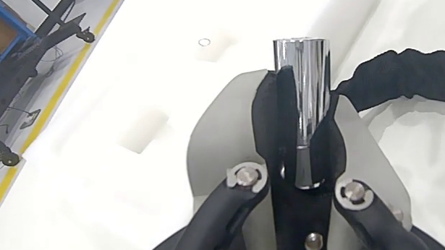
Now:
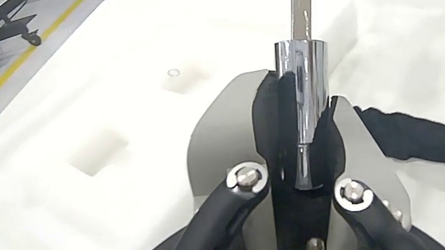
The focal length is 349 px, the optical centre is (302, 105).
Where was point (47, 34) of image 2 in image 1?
[98, 29]
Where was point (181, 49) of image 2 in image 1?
[209, 17]
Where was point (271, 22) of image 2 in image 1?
out of view
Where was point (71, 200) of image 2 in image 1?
[122, 178]
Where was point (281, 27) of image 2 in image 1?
out of view
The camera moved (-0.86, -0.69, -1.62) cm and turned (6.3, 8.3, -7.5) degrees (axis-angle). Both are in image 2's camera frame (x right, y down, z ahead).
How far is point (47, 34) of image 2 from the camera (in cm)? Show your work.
In image 1: (98, 29)
Lens distortion: too large to triangulate
Depth by eye ~ 225.3 cm
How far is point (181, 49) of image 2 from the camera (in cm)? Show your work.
In image 1: (209, 17)
Lens distortion: small
Without the rotation = (209, 17) rotated by (-6.3, -8.3, 7.5) degrees = (166, 39)
Parallax in x = 166 - 181 = -15 px
Pixels from centre = 166 - 302 = -136 px
Depth = (focal length * move right - pixels from centre * move ahead) / parallax = (349 * (-0.86) - (-136) * (-1.62)) / (-15) = (-300.14 - 220.32) / (-15) = -520.46 / (-15) = 34.7 cm
